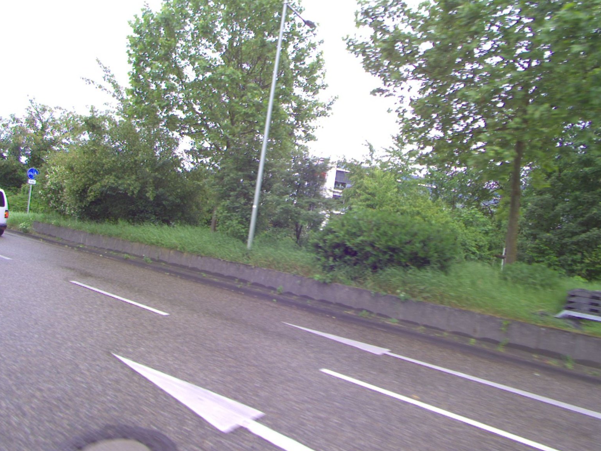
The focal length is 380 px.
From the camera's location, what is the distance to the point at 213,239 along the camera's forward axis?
467 inches

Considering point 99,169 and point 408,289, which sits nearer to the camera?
point 408,289

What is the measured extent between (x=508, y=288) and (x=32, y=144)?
32581 millimetres

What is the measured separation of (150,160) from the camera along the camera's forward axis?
46.0ft

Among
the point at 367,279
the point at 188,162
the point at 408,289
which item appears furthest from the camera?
the point at 188,162

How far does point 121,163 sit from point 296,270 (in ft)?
27.8

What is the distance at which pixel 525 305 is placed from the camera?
707 centimetres

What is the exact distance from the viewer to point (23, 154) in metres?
31.4

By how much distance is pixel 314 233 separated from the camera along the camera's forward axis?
10.1m

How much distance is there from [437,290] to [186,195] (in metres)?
10.6

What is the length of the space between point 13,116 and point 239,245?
28.4 meters

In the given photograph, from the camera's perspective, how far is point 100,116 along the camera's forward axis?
14.3 meters

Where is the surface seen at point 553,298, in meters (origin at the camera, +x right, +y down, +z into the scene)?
(4.90, 1.36, 7.46)

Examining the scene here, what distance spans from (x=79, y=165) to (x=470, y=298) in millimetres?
14086

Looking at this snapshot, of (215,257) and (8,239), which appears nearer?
(215,257)

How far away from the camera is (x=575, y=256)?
20361 mm

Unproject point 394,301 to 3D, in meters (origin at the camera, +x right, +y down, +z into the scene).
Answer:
(2.01, 1.58, 8.25)

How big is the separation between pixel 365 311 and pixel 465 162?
4.08 metres

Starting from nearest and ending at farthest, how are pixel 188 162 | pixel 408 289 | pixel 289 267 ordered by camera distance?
pixel 408 289
pixel 289 267
pixel 188 162

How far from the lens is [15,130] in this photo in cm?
2970

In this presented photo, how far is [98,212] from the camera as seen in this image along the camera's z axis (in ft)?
51.9

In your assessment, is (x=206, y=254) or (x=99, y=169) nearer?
(x=206, y=254)

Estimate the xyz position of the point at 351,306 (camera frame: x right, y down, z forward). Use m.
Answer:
(1.15, 1.78, 8.73)
